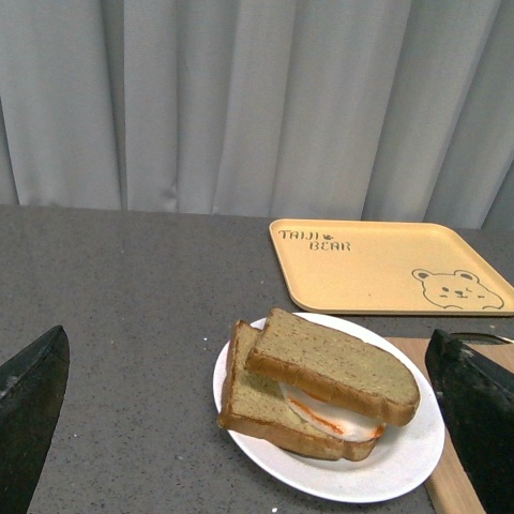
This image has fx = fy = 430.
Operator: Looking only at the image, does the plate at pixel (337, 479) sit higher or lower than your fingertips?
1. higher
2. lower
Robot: 2
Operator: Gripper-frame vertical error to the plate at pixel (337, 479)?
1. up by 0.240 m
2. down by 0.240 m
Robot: 2
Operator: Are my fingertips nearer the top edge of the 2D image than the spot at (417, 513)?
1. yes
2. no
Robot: 1
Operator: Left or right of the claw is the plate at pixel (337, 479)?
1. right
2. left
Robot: 1
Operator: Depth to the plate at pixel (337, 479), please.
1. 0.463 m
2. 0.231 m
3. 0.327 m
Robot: 3
